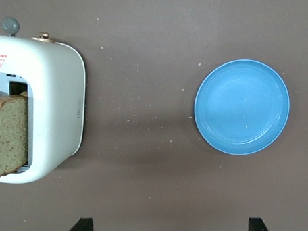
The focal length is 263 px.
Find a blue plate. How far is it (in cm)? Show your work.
Pixel: (242, 116)
Opposite edges: (194, 107), (290, 107)
Apparent size = 290 − 194 = 96 px
True size ≈ 20.1 cm
Distance from the camera = focal length × true size / apparent size = 263 × 20.1 / 96 = 55.1 cm
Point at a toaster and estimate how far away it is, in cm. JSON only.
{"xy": [51, 115], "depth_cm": 39.6}
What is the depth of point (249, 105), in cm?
55.6
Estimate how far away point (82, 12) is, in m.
0.502
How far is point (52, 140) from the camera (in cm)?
40.9
